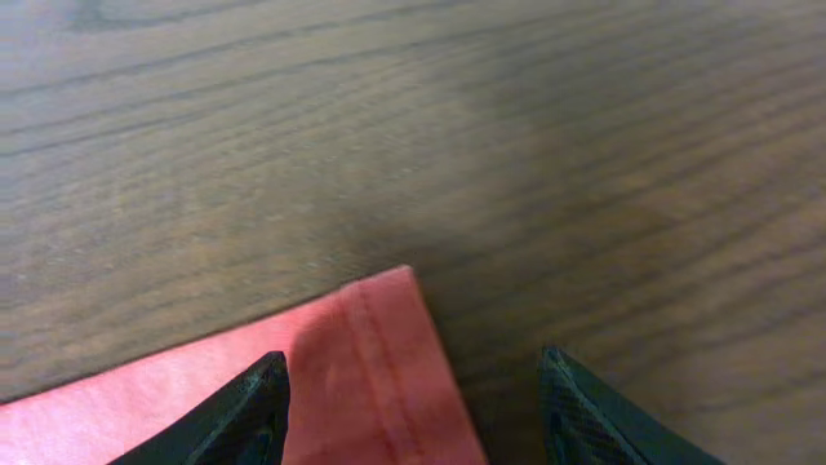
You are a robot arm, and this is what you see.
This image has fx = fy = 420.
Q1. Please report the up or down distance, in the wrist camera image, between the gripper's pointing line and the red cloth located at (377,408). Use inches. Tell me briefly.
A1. Looks like 0.4 inches down.

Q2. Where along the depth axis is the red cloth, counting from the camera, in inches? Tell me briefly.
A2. It's 4.0 inches away.

